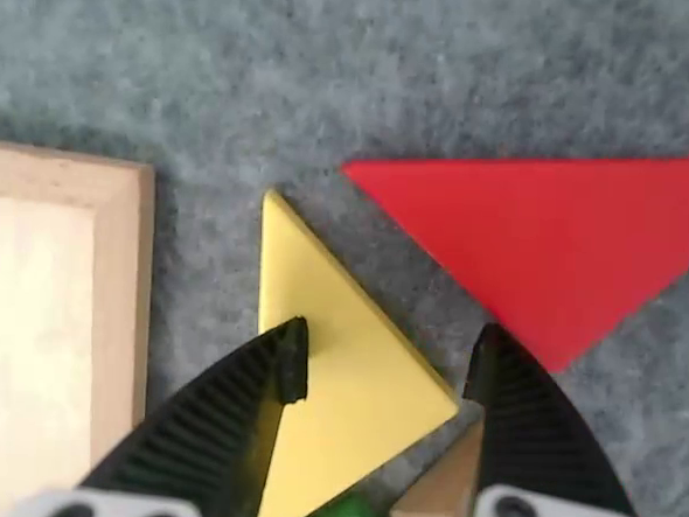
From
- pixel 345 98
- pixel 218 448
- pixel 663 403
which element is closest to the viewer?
pixel 218 448

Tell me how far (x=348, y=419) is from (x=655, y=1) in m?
0.11

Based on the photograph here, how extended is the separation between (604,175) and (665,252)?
2.2cm

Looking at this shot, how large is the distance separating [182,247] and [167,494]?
56 mm

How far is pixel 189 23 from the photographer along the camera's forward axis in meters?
0.10

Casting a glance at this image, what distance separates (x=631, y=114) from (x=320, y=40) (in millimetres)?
65

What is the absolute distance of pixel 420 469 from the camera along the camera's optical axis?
0.14 m

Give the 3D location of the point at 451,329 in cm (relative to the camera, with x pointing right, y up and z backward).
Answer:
(2.5, -1.7, -12.5)

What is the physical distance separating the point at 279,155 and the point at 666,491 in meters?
0.13

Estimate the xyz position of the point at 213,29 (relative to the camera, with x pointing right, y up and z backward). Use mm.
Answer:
(-26, 46, -104)

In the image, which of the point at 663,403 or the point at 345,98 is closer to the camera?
the point at 345,98

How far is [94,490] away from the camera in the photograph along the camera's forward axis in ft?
0.25

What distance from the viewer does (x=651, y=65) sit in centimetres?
10.7

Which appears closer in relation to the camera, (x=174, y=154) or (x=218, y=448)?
(x=218, y=448)

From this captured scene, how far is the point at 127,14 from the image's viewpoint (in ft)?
0.34

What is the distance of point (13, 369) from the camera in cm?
12.6

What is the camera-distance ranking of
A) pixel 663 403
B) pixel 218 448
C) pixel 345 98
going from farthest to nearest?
pixel 663 403 > pixel 345 98 > pixel 218 448

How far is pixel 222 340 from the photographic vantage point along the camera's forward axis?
0.12 m

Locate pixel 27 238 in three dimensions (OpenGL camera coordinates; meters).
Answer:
(-0.070, 0.004, -0.116)

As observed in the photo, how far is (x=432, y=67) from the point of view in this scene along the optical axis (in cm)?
10.7

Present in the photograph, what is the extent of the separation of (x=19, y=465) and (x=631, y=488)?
157 millimetres

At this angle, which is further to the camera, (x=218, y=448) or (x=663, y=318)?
(x=663, y=318)

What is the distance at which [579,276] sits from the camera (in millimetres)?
115
